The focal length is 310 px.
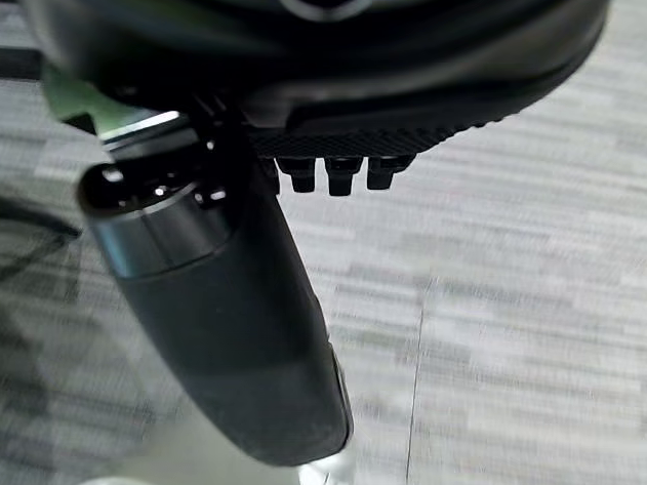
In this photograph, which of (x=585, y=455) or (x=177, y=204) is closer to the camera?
(x=177, y=204)

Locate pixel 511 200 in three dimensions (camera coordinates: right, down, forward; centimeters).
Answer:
(41.2, -9.2, 68.5)

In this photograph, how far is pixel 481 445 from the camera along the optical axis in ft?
1.80

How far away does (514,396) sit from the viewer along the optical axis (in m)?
0.57

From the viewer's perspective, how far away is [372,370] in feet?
1.95

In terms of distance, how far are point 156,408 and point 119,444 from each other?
90 mm

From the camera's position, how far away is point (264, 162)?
0.10 meters

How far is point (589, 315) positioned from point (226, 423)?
76.6cm

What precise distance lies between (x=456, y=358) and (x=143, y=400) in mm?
618

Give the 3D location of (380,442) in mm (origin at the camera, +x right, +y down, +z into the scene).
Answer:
(106, 369, 558)

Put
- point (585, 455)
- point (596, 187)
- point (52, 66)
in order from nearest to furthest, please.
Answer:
point (52, 66) → point (585, 455) → point (596, 187)

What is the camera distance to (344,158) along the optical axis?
9.6cm

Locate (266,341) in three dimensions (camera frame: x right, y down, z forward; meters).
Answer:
(-0.013, 0.023, 0.070)

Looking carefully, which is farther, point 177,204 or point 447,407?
point 447,407

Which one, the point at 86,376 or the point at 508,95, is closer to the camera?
the point at 508,95

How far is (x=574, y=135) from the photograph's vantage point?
722 millimetres

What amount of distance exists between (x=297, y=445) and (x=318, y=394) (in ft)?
0.06

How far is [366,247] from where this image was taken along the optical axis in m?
0.67

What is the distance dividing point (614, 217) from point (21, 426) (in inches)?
50.90

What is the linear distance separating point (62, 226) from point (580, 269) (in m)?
1.14

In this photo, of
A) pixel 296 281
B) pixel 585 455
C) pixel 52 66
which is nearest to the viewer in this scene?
pixel 52 66

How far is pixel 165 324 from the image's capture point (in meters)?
0.06

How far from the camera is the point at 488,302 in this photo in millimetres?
623
